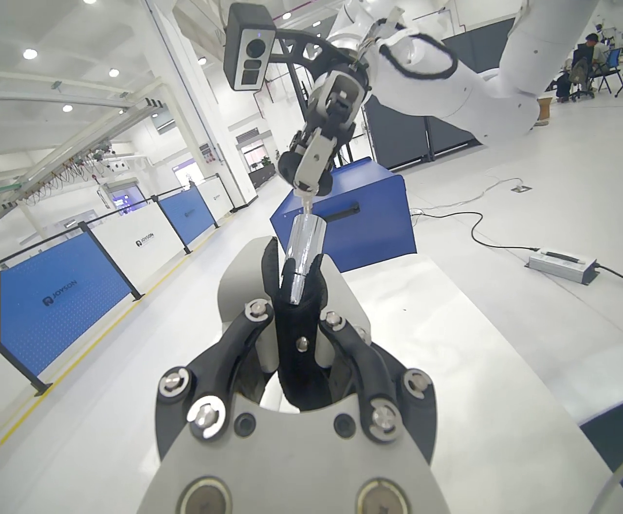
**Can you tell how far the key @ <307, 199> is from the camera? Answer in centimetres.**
Maybe 21.5 cm.

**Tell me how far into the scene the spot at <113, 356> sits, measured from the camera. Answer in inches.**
Close to 80.8 in.

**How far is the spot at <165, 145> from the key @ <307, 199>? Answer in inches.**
It comes to 309.8 in.

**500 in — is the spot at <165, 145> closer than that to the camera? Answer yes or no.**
Yes.

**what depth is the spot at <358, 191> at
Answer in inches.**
The spot at <358, 191> sits about 25.8 in away.

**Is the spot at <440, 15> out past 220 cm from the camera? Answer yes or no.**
Yes.

